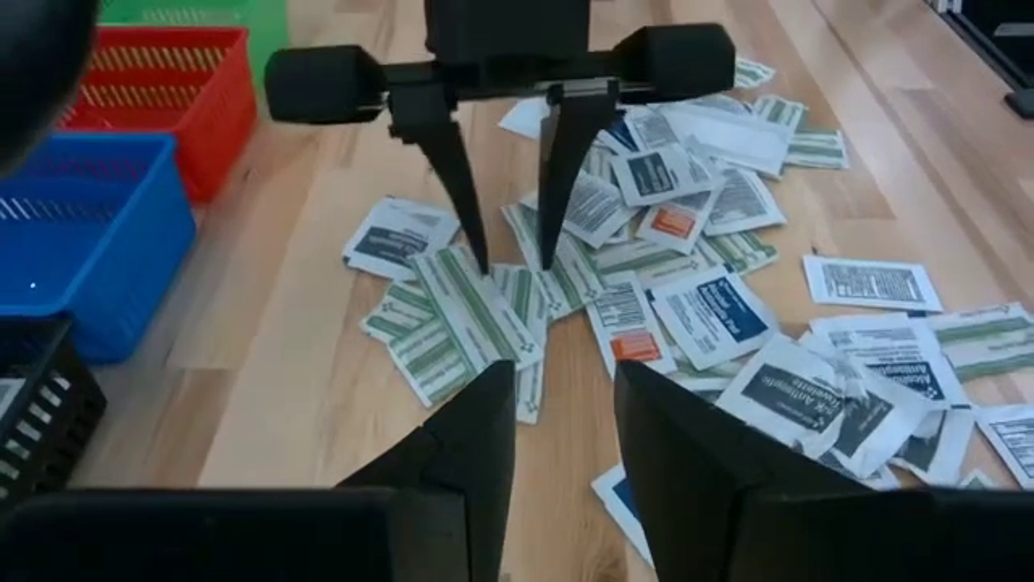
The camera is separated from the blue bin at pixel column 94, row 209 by 29.6 centimeters.
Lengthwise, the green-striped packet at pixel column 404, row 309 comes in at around 3.5 centimeters.
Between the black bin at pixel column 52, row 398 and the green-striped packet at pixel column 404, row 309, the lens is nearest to the black bin.
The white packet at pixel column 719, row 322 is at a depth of 25.9 centimeters.
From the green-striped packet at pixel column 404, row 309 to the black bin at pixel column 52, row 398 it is 14.2 centimeters.
